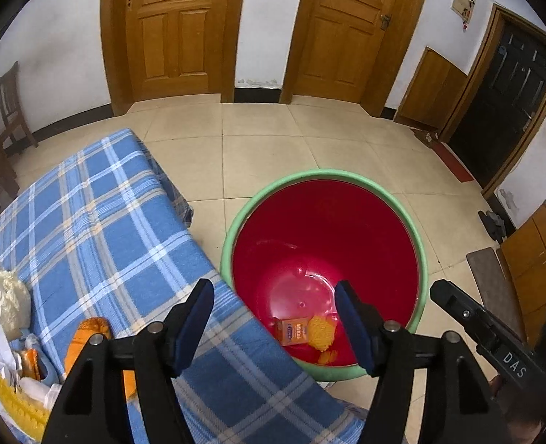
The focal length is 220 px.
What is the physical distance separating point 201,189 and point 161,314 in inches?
34.60

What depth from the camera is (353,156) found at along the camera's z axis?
1289 mm

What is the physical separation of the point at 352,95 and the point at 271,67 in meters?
0.92

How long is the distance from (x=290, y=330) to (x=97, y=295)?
12.93 inches

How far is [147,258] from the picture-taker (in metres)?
0.17

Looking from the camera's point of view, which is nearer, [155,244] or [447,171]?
[155,244]

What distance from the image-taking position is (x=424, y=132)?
68.53 inches

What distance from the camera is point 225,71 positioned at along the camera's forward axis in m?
1.28

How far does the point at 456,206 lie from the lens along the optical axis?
121.0cm

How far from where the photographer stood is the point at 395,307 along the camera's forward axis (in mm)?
251

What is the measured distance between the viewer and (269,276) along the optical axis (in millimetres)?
438

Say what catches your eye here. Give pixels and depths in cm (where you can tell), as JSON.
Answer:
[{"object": "yellow crinkled scrap", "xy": [321, 333]}, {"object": "blue plaid tablecloth", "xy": [110, 239], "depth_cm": 17.1}, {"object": "orange wrapper", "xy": [87, 334]}, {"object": "mat", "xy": [493, 282]}, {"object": "tiled floor", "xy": [265, 141], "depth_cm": 123.6}, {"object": "orange carton", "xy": [294, 331], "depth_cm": 37.5}]

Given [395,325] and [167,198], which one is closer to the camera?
[395,325]

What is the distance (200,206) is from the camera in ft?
2.96

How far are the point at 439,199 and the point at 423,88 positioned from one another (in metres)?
1.19

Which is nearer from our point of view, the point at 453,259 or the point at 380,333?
the point at 380,333

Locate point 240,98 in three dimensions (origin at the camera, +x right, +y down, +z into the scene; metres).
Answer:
(-0.249, -0.926, 1.477)

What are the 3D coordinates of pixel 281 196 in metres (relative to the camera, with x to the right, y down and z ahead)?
(0.010, -0.033, 0.286)
